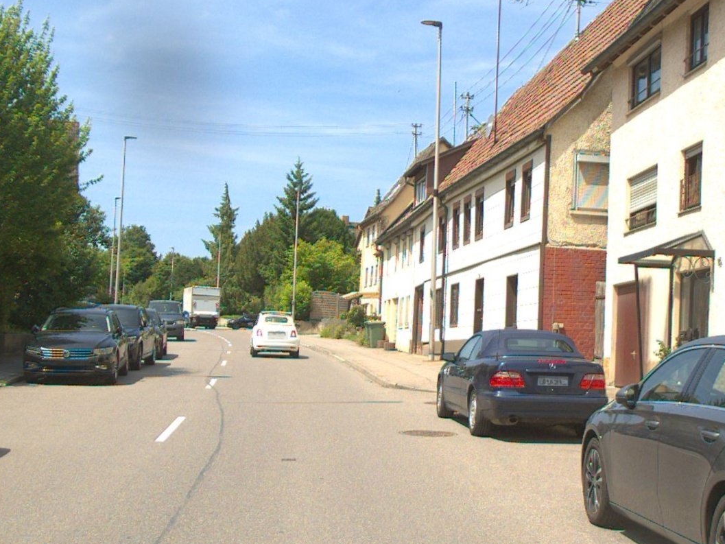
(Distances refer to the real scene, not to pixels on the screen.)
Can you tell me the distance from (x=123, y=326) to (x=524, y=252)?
946 centimetres

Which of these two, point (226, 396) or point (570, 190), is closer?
point (226, 396)

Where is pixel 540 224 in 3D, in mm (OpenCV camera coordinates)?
(4005, -1005, 24935)

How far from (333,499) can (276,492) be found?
584mm

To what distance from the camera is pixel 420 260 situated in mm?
40599

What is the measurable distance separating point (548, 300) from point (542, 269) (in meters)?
0.66

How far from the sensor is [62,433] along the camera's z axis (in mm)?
13653

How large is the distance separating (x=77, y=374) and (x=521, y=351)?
10887 mm

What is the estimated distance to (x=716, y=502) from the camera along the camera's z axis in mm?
5952

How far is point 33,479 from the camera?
10023 millimetres

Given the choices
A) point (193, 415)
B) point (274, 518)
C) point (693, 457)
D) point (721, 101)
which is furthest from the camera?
point (721, 101)

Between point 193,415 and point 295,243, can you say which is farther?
point 295,243

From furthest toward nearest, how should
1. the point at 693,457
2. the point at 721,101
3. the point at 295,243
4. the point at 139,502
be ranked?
1. the point at 295,243
2. the point at 721,101
3. the point at 139,502
4. the point at 693,457

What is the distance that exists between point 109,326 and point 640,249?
1110 centimetres

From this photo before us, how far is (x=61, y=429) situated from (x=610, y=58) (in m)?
14.1

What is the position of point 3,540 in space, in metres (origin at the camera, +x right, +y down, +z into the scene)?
(-2.41, 1.72, 7.39)

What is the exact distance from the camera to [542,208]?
24.8 m

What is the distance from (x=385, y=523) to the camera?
8173 millimetres

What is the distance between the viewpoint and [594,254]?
973 inches

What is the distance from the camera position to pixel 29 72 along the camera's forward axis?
25.5 meters

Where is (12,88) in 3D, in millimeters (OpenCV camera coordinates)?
(-7307, -3658, 23317)

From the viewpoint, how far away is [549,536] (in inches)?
300
